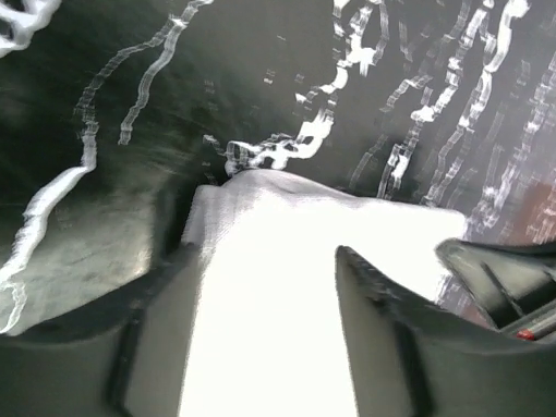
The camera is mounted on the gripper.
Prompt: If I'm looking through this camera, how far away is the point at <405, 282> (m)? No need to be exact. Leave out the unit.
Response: 0.32

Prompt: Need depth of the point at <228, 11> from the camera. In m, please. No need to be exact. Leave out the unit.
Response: 0.16

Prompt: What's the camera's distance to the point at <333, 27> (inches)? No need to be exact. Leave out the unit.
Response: 8

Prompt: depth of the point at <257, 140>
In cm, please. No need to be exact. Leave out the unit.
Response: 20

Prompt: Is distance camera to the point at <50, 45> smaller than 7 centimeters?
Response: no

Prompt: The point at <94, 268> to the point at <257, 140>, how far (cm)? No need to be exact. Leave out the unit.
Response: 9

